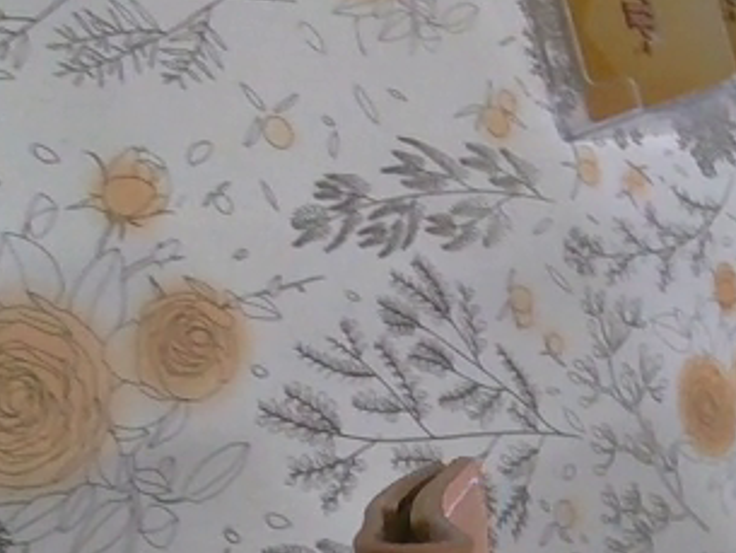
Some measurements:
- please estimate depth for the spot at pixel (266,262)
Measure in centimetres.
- Close to 24.4 cm.
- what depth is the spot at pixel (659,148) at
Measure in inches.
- Estimated at 14.8 in.
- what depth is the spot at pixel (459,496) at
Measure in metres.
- Its depth is about 0.091 m.
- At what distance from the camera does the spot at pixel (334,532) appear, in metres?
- Around 0.240 m.
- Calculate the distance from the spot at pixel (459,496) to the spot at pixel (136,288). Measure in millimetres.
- They're about 145 mm apart.
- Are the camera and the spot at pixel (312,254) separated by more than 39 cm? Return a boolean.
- false
